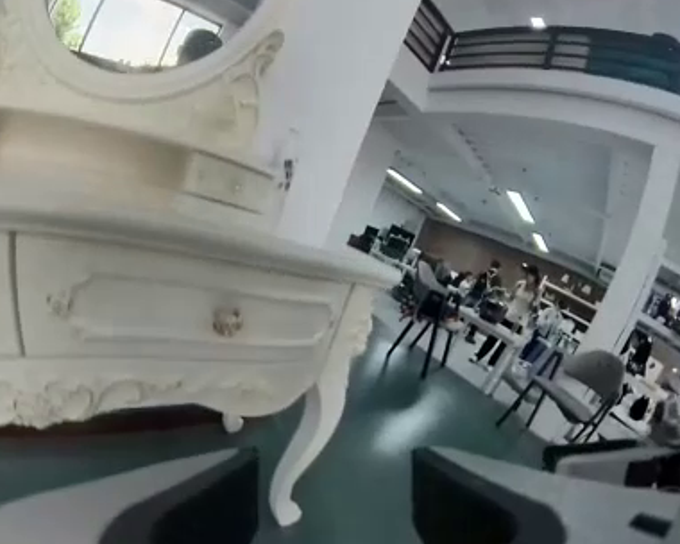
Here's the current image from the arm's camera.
Q1. Is it the point at x=328, y=408 or the point at x=392, y=201 that's closer to the camera?
A1. the point at x=328, y=408

Q2. Which lies at the greater depth: the point at x=473, y=321 or the point at x=408, y=543?
A2. the point at x=473, y=321

Q3. Which is further off, the point at x=482, y=92 or the point at x=192, y=365?
A3. the point at x=482, y=92

Q4. depth of the point at x=432, y=124
Measure in m.
A4. ~3.1 m

